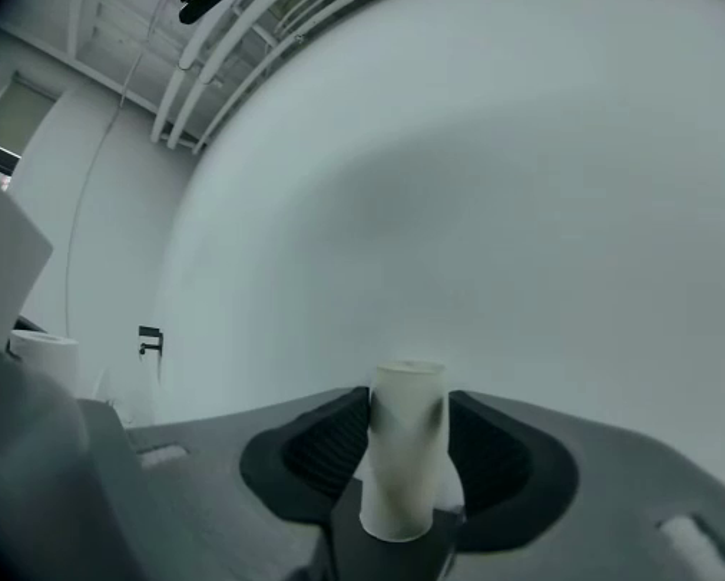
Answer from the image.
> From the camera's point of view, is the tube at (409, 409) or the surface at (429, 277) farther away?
the surface at (429, 277)
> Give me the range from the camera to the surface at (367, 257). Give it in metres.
0.161 metres
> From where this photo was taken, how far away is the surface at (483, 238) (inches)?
4.4 inches
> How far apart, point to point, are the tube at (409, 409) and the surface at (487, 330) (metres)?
0.057 metres
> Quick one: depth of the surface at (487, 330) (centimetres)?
10.1 centimetres
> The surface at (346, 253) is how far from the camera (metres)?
0.176 metres
